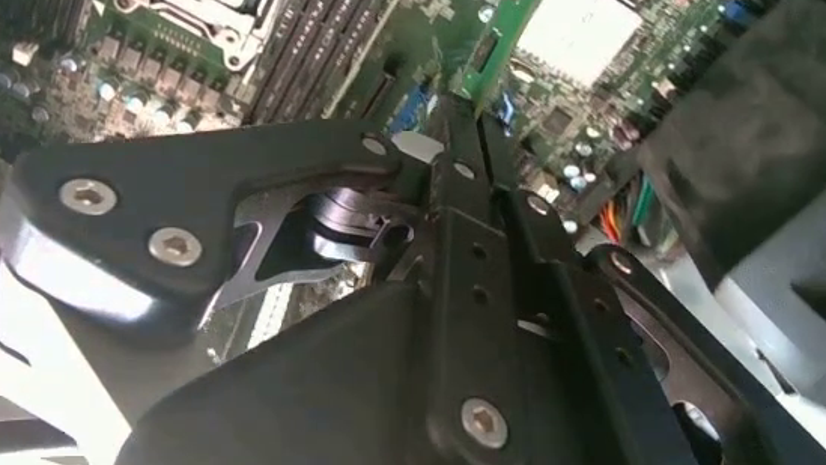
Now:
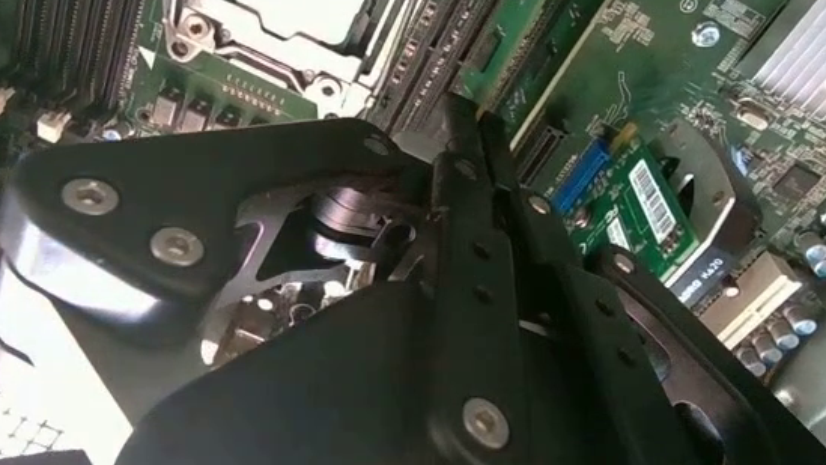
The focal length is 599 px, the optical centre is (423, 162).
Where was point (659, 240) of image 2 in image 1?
hidden
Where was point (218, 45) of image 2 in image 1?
[152, 2]
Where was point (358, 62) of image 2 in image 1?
[252, 20]
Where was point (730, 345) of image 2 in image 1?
hidden
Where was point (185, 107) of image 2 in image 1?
[126, 46]
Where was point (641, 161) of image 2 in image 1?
[435, 95]
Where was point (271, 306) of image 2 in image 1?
hidden
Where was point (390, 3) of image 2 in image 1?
out of view
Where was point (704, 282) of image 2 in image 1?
hidden
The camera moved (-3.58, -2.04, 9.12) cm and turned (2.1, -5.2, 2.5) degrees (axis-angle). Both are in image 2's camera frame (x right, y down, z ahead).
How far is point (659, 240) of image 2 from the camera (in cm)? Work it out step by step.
In image 1: hidden, so can't triangulate
Depth ≈ 15.0 cm
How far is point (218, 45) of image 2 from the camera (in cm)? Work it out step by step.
In image 1: (152, 2)
Lens distortion: small
Corrected for the turn = (152, 2) rotated by (-2.1, 5.2, -2.5) degrees = (211, 41)
Disparity in x = 211 - 218 = -7 px, too small to triangulate
Depth ≈ 19.4 cm
